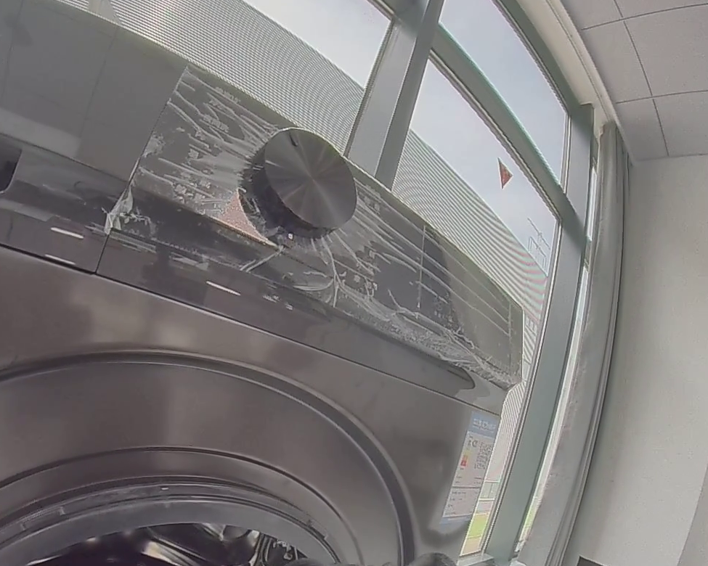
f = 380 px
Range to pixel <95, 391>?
Approximately 14 cm.

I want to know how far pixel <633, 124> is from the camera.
226 cm from the camera.

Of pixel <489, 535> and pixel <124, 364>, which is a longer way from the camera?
It's pixel <489, 535>.

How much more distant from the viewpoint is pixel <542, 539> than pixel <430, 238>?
Around 122 cm, I think.

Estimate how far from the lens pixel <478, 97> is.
I'd say 153 cm.

